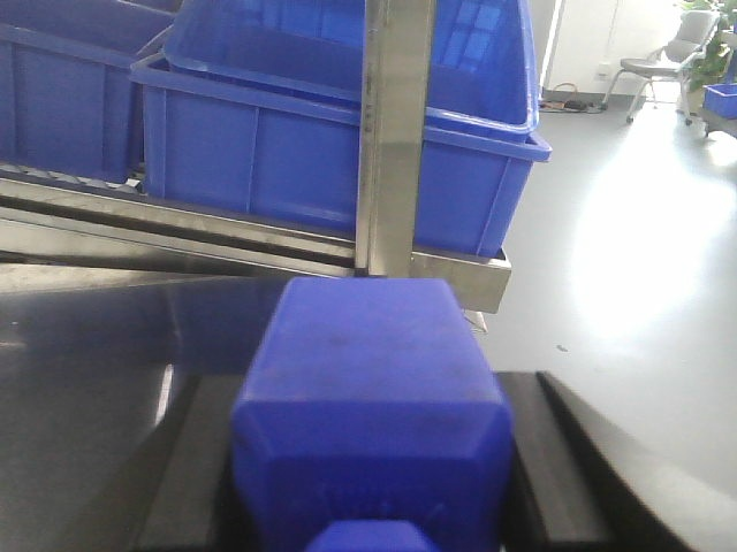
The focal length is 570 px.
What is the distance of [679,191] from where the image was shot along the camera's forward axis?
2.863 m

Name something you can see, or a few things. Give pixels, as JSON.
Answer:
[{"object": "squarish cap", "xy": [371, 536]}]

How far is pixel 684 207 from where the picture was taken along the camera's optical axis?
2.678 m

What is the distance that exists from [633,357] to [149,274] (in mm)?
1510

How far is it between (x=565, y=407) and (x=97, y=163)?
2.431ft

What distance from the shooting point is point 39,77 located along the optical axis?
663mm

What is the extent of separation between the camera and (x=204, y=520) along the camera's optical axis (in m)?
0.072

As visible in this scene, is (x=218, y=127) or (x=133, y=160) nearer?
(x=218, y=127)

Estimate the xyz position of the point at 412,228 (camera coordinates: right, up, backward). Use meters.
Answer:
(0.048, 0.030, -0.621)

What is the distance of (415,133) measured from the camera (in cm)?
57.3

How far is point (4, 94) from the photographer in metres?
0.665

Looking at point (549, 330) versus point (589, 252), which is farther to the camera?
point (589, 252)

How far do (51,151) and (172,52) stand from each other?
0.216 m

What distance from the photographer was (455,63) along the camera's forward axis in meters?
0.916

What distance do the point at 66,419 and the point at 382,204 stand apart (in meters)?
0.352

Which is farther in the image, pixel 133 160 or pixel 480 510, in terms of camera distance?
pixel 133 160

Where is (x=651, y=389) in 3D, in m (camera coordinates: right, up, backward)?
(0.776, -0.368, -1.581)

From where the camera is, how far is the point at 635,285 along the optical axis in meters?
2.062
